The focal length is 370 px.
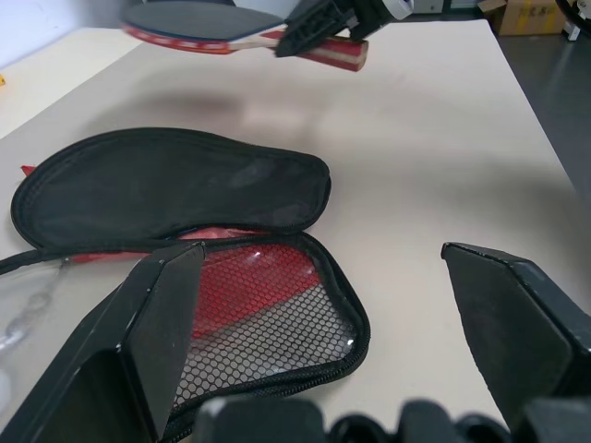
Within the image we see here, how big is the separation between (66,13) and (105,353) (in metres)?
0.992

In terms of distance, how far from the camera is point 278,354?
7.65 inches

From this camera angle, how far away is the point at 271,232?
26.7 centimetres

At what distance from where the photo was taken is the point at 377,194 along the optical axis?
0.305 metres

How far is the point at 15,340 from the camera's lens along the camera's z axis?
0.228m

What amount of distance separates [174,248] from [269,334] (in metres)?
0.128

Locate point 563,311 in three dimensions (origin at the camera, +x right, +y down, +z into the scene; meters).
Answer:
(0.047, 0.015, 0.063)

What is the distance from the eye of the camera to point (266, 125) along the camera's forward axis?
403mm

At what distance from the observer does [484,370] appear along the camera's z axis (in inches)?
3.16

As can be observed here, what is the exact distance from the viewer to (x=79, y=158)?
1.171ft

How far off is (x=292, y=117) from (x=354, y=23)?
153 millimetres

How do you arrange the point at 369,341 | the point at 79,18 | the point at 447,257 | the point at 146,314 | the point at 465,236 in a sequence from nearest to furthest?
the point at 146,314 → the point at 447,257 → the point at 369,341 → the point at 465,236 → the point at 79,18

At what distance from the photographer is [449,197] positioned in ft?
0.969

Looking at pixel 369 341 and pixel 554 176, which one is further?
pixel 554 176

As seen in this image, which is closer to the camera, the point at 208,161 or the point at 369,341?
the point at 369,341

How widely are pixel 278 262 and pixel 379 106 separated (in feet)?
0.831

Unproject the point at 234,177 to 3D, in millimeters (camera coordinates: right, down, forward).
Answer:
(-55, -42, 327)

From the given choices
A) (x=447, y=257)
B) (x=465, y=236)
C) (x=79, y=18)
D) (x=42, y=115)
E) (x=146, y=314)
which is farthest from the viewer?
(x=79, y=18)

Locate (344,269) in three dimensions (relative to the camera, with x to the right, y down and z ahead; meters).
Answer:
(0.034, 0.031, 0.249)

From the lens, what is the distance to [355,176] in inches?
12.78

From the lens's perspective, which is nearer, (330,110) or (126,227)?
(126,227)

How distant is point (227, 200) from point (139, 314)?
0.802 ft

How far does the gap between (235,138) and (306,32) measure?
145 millimetres
